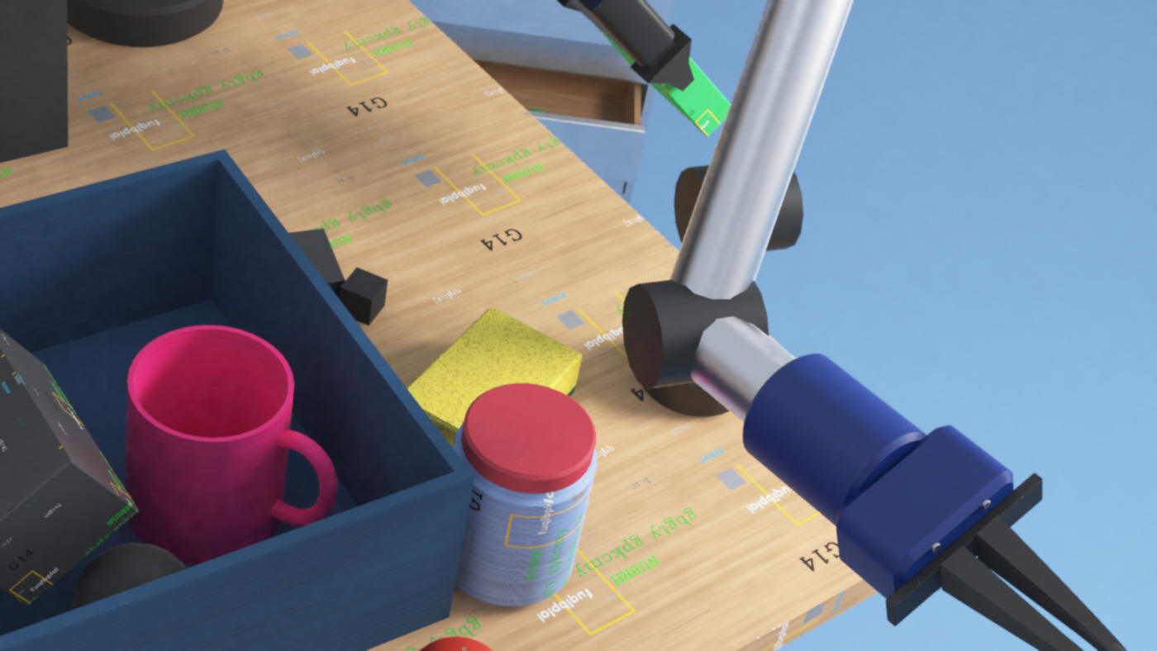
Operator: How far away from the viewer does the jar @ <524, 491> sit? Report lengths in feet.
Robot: 3.9 feet.
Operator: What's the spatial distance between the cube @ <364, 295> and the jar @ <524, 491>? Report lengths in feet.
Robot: Just about 0.9 feet.
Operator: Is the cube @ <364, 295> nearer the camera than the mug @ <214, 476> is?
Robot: no
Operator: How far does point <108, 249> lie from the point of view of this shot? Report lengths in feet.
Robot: It's 4.3 feet away.
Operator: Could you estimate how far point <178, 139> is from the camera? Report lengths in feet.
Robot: Maybe 5.0 feet.
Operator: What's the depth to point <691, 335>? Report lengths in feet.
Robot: Looks like 3.7 feet.
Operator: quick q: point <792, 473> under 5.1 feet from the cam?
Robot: yes
